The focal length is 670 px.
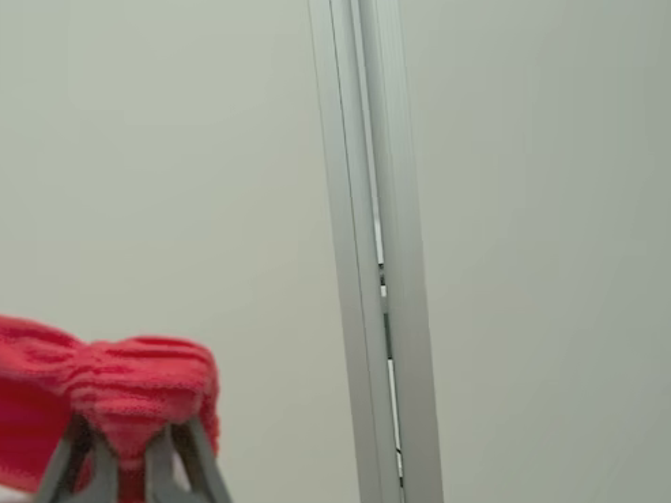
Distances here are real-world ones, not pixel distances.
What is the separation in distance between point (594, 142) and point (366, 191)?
0.18 meters

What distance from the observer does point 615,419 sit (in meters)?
0.63

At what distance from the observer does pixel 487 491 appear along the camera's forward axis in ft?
2.06

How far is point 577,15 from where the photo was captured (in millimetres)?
677

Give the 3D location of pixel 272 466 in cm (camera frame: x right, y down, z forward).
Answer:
(-5.5, 20.5, 63.9)

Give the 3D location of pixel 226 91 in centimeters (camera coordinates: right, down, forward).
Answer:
(-10.6, -15.6, 68.0)

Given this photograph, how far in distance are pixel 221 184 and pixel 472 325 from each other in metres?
0.26

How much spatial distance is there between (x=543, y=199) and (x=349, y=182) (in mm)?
160

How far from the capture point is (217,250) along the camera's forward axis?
666 mm

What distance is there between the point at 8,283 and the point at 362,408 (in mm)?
398

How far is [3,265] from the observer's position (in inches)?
27.14

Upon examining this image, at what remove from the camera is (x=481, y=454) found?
2.078 ft

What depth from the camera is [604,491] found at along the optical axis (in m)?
0.62

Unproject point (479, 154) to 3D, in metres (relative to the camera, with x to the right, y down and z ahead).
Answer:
(0.118, -0.082, 0.670)

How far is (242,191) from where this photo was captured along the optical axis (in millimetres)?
670

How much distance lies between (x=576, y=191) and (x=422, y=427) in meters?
0.23

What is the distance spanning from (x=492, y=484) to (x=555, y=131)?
30.6cm

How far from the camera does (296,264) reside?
25.89 inches
